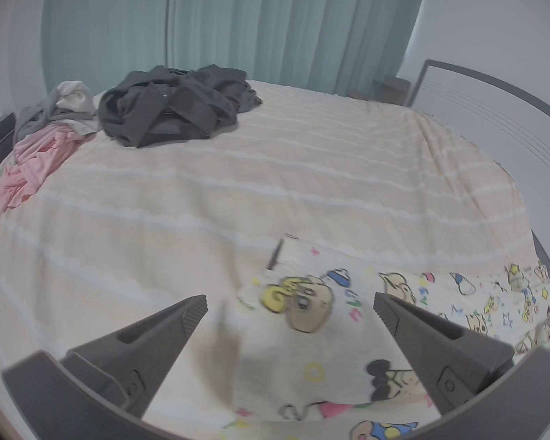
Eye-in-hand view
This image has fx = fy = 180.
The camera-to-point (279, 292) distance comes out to 0.103 metres.
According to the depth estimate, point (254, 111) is 0.458 metres from the camera.
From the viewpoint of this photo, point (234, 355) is 0.106 metres away.
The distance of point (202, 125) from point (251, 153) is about 0.107 metres.
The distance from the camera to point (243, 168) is 0.252 metres.
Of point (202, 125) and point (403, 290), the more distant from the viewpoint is point (202, 125).
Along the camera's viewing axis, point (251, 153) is 0.283 metres out.
